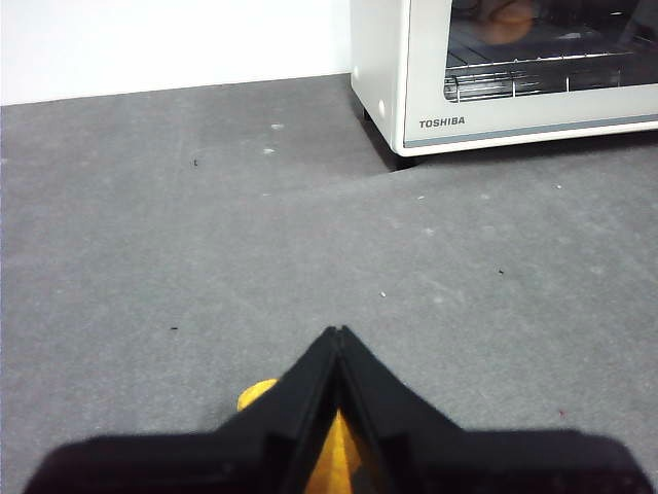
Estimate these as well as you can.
### Find the distance between the surface at (x=297, y=93) and the camera. (in cm) Leave out the unit.
65.4

### In three-dimensional space, how far apart are the surface at (x=297, y=93) and the surface at (x=151, y=73)? (in cm) Leave out the unit.
21.7

### what is distance of the surface at (x=151, y=73) to the camera
(in cm) Leave out the unit.
67.9

### How far from the camera would you say the surface at (x=434, y=463) is? (in cm) Leave out the unit.
5.2

### Kindly provide the distance between the surface at (x=477, y=327) and the surface at (x=434, y=463). (in cm) Leave out the unit.
24.2

### Which is the more faraway one, the surface at (x=477, y=327) or the surface at (x=548, y=91)?
surface at (x=548, y=91)

